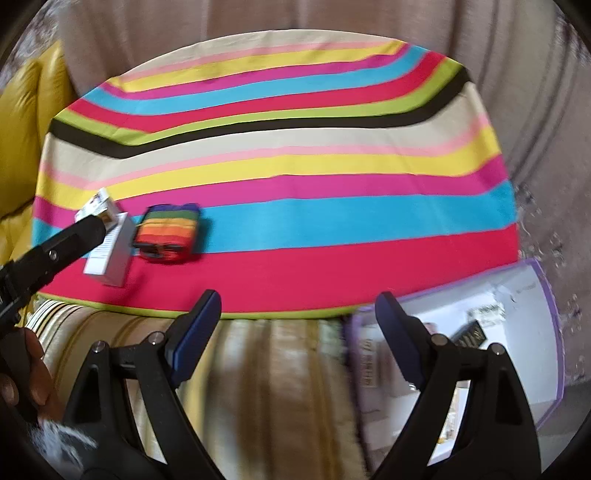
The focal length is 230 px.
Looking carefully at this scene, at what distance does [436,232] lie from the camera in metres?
0.231

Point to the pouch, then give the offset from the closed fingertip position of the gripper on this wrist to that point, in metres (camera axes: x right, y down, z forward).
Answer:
[168,235], offset (-0.127, -0.032, 0.065)

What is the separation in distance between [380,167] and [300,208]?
0.137m

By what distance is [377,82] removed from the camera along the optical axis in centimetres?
41.5

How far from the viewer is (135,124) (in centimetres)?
38.5

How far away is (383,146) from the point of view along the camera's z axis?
32.8 cm

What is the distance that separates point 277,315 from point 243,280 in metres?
0.047

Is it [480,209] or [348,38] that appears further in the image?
[348,38]

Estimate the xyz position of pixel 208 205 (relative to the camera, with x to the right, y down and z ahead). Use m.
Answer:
(-0.110, -0.031, 0.260)

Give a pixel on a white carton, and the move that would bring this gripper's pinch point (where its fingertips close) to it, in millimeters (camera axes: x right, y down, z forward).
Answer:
(111,251), offset (-204, -14, 54)

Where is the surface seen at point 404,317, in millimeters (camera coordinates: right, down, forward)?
(45, 37, 85)

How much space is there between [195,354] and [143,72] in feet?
2.337

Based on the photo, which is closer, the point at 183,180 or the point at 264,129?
the point at 183,180

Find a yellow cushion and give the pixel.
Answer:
[26,122]

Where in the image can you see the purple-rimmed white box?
[510,332]

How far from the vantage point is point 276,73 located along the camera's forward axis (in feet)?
1.495

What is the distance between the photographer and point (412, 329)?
7.6cm

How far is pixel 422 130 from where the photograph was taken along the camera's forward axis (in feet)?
1.118

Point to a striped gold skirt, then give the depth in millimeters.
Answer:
(259, 388), 121 millimeters

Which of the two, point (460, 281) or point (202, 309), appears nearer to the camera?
point (202, 309)

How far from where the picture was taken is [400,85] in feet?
1.262

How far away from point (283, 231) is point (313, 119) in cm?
25.6
